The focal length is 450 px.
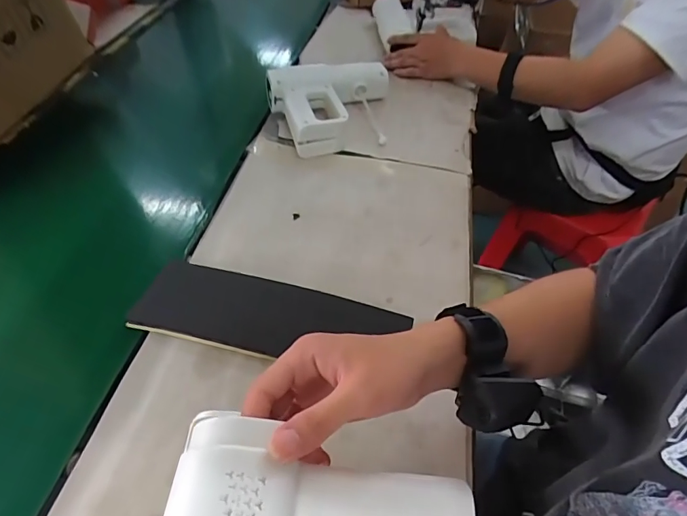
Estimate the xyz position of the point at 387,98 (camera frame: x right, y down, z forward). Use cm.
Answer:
(7.9, -28.4, 79.8)

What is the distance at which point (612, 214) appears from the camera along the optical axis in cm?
101.3

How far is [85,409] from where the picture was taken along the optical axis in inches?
40.26

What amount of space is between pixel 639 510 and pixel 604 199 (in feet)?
2.734

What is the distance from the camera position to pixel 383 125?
740mm

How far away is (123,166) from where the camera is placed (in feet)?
5.430

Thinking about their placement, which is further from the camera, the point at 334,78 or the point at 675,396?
the point at 334,78

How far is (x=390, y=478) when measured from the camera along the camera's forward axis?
28.9 centimetres

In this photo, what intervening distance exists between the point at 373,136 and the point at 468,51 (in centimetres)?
27.5

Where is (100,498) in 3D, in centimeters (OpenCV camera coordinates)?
(-19.9, 19.7, 36.7)

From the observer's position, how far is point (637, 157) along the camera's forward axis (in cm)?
84.7

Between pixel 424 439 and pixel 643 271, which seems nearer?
pixel 643 271

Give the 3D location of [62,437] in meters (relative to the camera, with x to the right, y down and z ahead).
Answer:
(-0.633, 0.405, 1.008)

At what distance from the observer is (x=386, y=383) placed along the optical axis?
27.9 centimetres

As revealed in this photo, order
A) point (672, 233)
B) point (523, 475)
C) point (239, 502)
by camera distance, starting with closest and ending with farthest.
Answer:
point (239, 502)
point (672, 233)
point (523, 475)

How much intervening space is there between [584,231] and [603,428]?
0.707 meters

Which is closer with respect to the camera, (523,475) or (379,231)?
(523,475)

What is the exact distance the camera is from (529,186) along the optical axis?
0.993 meters

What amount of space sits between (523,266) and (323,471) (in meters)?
1.507

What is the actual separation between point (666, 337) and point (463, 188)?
1.277 ft

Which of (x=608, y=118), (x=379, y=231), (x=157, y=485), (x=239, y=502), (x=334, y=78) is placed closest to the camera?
(x=239, y=502)

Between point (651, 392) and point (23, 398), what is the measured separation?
110.1 centimetres

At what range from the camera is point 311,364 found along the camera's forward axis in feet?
0.936
